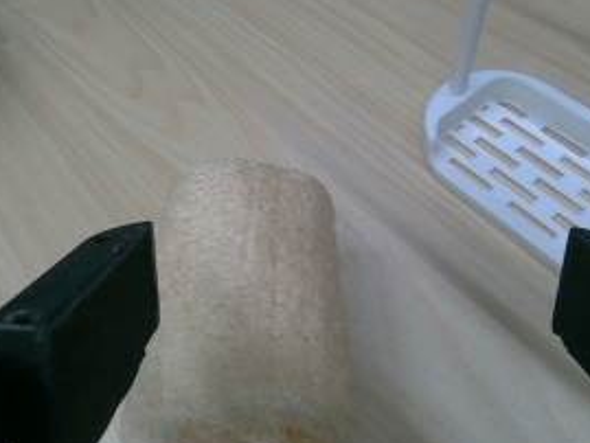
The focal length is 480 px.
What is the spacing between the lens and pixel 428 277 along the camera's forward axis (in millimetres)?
183

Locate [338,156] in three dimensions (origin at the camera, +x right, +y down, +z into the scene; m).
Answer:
(0.020, -0.030, 0.219)

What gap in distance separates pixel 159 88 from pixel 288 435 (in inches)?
7.84

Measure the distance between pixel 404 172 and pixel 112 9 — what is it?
21.7cm

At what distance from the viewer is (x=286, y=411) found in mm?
110

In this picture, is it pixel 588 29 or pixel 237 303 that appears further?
pixel 588 29

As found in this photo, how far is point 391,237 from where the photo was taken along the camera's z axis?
0.637ft

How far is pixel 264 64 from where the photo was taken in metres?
0.26

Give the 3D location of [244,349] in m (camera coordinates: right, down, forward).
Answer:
(-0.012, 0.031, 0.115)

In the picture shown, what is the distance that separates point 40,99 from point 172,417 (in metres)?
0.22

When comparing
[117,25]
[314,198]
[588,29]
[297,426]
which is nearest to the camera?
[297,426]

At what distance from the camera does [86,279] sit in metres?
0.07

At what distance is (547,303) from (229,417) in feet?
0.41

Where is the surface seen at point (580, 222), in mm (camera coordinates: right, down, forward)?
(114, 0, 187)

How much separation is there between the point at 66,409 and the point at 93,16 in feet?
0.98

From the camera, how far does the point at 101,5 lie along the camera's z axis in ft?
1.00

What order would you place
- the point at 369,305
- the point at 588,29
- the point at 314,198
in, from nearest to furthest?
1. the point at 314,198
2. the point at 369,305
3. the point at 588,29

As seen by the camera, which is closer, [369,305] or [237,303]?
[237,303]

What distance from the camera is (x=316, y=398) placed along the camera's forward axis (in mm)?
113

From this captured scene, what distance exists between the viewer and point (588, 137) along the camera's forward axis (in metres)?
0.20

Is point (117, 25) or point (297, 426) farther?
point (117, 25)

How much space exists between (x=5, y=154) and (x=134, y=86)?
73 millimetres

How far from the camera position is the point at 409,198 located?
0.666 feet
